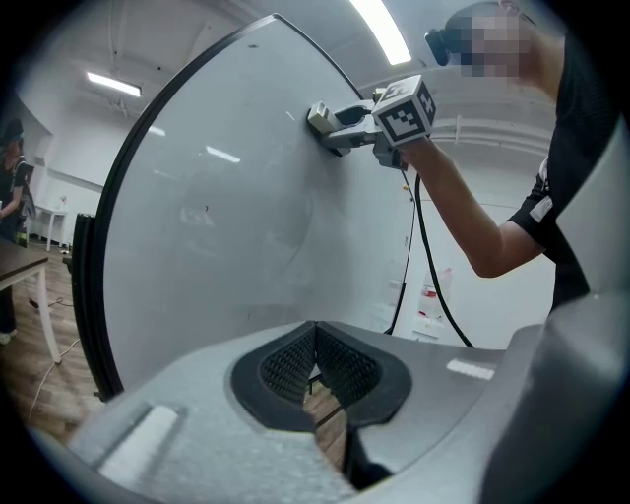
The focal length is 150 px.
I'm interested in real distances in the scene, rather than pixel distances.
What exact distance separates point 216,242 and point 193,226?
0.111 feet

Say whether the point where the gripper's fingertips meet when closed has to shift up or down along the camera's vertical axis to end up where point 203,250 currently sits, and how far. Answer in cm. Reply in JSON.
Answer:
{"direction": "up", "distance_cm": 5.3}

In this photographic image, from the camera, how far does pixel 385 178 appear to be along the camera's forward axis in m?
0.510

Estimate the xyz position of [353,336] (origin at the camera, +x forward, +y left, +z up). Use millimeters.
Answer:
(81, -23, -52)

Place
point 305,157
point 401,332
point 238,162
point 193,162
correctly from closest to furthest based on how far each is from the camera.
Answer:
point 193,162 < point 238,162 < point 305,157 < point 401,332

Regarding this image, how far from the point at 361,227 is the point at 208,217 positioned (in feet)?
1.201

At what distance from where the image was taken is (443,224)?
1.340m

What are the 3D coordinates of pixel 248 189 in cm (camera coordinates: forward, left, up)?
(18.7, 9.3, 8.4)

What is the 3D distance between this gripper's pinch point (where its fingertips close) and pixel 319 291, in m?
0.207

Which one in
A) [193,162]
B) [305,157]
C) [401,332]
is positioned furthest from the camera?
[401,332]

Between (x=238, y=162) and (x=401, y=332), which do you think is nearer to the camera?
(x=238, y=162)

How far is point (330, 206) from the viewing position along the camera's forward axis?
307 mm

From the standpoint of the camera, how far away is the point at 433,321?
1.085 metres

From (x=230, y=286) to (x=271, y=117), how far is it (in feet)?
0.883

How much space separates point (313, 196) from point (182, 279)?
244 mm

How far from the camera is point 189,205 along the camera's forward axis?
139 mm

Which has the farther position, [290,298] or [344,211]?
[344,211]

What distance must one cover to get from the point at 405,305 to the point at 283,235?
1517 millimetres

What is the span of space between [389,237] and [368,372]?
61.3 cm

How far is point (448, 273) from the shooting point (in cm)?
115.5

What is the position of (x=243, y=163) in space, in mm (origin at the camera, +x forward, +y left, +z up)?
(176, 99, 119)

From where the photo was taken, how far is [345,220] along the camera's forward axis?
1.146ft

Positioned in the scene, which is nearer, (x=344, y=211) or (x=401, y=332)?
(x=344, y=211)

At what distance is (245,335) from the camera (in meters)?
0.204

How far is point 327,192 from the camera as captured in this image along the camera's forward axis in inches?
11.67

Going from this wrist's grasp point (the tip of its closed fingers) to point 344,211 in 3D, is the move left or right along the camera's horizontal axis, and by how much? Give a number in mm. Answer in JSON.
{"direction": "right", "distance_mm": 60}

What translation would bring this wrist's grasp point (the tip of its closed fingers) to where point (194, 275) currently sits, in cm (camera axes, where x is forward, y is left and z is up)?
(4.2, 15.7, 2.3)
